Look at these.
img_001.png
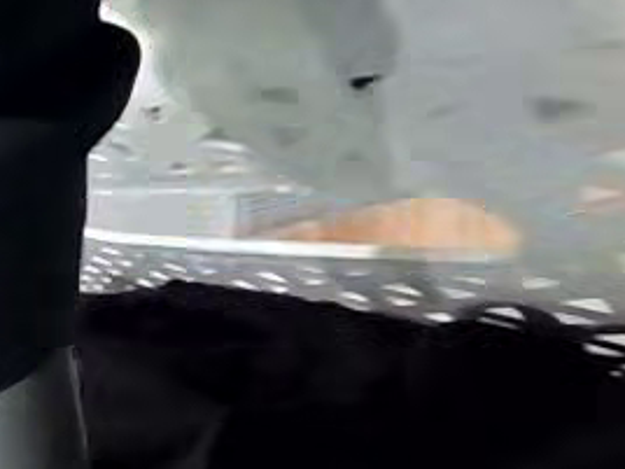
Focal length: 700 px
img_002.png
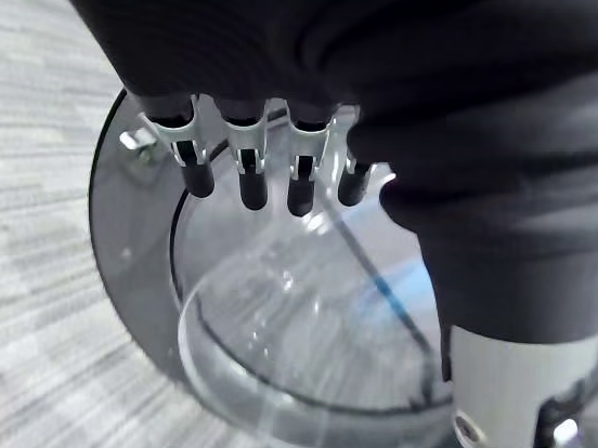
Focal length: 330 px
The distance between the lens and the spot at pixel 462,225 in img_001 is 3.8in.
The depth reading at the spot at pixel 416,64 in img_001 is 2.7in.
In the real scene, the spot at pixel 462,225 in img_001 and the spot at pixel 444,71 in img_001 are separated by 1.3in, point to point.
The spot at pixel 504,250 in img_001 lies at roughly 3.8in from the camera.
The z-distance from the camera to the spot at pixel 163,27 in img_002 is 2.5in.
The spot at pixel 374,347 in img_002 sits 13.4in from the camera.
